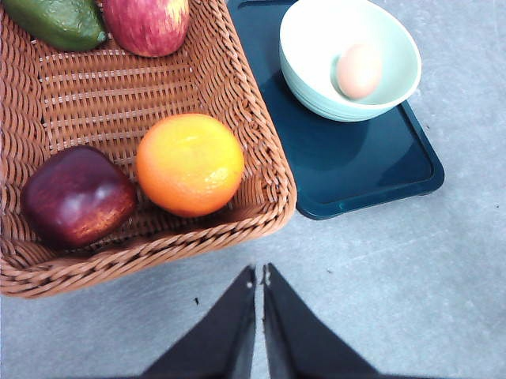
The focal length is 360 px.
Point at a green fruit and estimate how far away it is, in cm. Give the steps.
Position in the image: (69, 24)
Edge pixels: (20, 25), (103, 25)
Size in pixels = 103 - 20 = 83 px
True size ≈ 6.6 cm
Distance = focal length · true size / size in pixels = 360 · 6.6 / 83 = 28.6 cm
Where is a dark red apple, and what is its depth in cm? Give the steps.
Position in the image: (77, 197)
Edge pixels: (43, 164), (108, 233)
Size in pixels = √((108 - 43)² + (233 - 164)²) = 95 px
True size ≈ 5.7 cm
Distance = focal length · true size / size in pixels = 360 · 5.7 / 95 = 21.6 cm
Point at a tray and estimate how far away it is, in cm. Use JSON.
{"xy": [353, 166], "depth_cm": 34.9}
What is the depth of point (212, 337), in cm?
8.1
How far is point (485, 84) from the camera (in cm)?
44.5
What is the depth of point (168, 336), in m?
0.256
